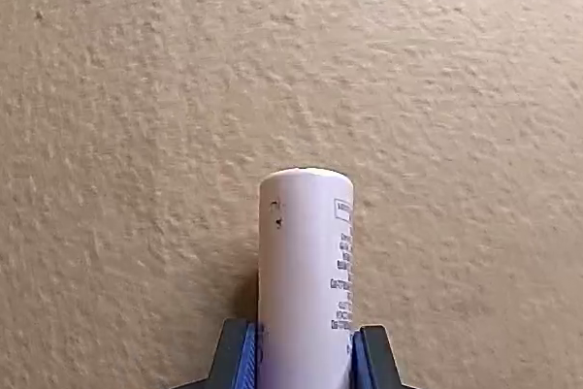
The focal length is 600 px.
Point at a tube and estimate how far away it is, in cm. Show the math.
Position in the image: (307, 298)
Opposite edges: (257, 344), (351, 345)
Apparent size = sqrt((351 - 257)^2 + (345 - 344)^2) = 94 px
Physical size ≈ 1.9 cm
Depth = focal length * physical size / apparent size = 600 * 1.9 / 94 = 12.1 cm
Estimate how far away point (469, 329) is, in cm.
16.1
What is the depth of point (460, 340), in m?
0.160
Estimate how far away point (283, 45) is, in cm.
19.3
